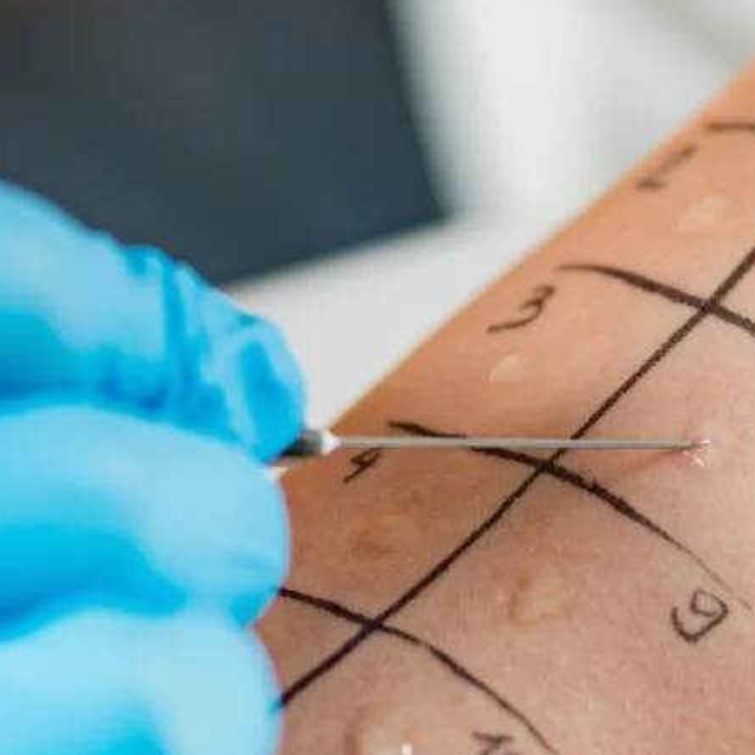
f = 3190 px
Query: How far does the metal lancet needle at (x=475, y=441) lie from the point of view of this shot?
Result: 0.271 m
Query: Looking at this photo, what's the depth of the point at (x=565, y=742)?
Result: 0.262 m
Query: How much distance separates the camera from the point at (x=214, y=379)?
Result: 0.269 m
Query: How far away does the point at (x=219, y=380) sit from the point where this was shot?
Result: 0.269 m
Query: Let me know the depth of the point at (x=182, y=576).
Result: 0.250 m
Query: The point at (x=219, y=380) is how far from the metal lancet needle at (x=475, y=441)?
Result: 0.022 m
